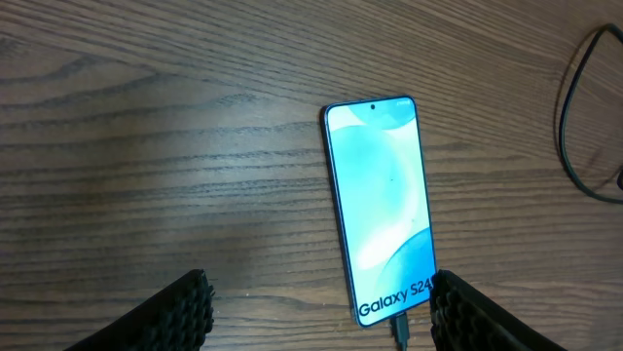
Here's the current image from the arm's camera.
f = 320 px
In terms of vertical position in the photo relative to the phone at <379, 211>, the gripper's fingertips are further down.
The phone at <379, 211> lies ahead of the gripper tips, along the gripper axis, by 0.121 meters.
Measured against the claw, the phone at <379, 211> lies right.
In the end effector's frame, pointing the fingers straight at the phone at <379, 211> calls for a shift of 0.049 meters to the right and 0.050 meters down.
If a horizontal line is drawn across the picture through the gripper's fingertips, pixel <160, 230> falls above it.
